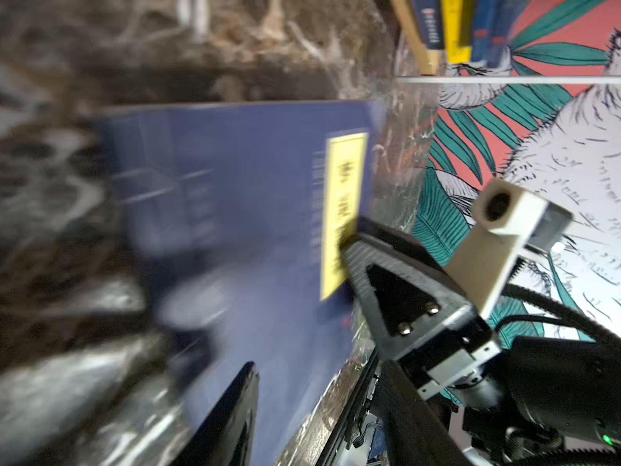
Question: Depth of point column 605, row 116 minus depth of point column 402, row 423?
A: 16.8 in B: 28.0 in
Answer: A

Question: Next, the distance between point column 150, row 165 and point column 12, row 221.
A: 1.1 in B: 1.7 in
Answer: A

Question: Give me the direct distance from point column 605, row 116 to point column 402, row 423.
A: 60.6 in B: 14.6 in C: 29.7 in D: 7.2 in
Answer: C

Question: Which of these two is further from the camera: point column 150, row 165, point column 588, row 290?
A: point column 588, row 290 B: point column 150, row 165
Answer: A

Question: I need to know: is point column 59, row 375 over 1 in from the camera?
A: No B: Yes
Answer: B

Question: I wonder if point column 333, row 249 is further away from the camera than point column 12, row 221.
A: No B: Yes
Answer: B

